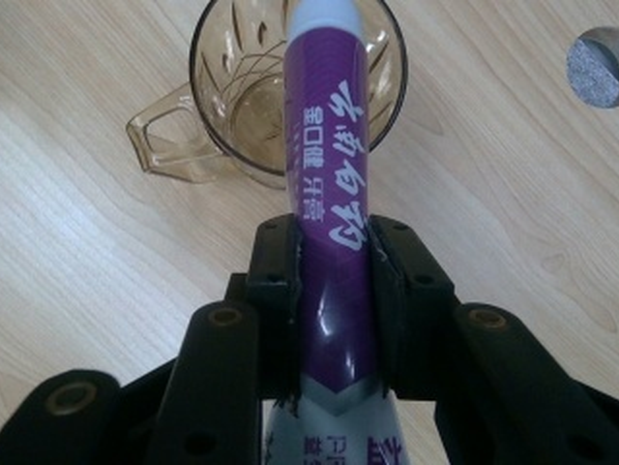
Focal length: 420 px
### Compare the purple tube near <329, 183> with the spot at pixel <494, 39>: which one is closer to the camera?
the purple tube near <329, 183>

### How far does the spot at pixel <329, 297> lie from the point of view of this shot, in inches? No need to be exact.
roughly 4 in

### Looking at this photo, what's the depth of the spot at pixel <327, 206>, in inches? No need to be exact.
roughly 4 in

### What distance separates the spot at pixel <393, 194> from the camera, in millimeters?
roughly 254 mm

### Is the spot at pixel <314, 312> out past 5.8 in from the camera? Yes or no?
no

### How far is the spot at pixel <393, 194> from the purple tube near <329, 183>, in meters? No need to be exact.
roughly 0.16 m

